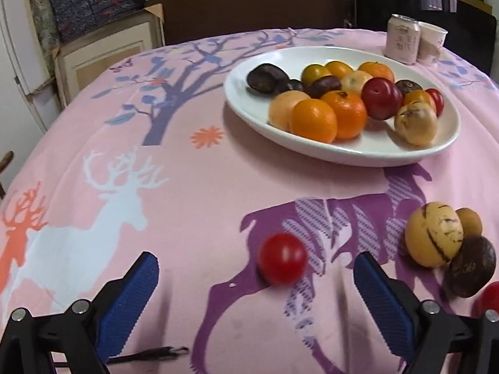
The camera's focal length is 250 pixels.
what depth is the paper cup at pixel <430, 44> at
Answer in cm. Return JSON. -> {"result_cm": 33.1}
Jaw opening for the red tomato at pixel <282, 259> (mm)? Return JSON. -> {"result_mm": 29}
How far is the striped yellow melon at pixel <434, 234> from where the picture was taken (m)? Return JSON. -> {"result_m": 0.114}
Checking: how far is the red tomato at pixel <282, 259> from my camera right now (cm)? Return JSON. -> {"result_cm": 12.6}
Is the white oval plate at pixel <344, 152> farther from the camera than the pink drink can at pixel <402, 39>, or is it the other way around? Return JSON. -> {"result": "pink drink can"}
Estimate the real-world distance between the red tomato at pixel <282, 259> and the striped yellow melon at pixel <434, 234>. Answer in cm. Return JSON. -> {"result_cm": 8.9}
